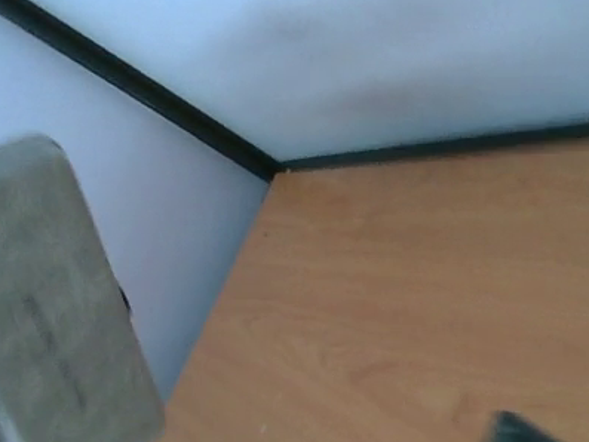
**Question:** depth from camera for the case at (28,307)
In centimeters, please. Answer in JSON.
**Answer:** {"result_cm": 22.2}

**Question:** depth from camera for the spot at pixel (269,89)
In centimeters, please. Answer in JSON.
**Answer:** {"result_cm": 63.6}

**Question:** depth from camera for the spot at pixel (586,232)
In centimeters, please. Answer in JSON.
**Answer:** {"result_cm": 37.8}

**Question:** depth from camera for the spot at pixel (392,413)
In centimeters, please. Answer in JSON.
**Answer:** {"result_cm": 42.7}

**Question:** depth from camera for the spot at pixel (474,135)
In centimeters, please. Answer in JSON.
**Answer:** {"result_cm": 53.9}

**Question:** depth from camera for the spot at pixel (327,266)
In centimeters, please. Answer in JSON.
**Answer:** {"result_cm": 58.2}

